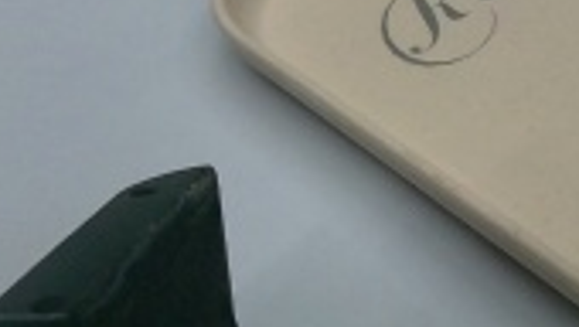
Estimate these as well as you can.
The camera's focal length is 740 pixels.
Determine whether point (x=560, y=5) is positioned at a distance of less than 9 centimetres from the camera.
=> No
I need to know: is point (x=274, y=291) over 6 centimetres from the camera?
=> Yes
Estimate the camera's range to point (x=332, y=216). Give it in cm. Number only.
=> 16.2
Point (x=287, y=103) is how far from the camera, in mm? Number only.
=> 187
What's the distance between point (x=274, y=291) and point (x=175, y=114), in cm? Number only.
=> 5.9
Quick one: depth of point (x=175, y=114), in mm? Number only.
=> 192
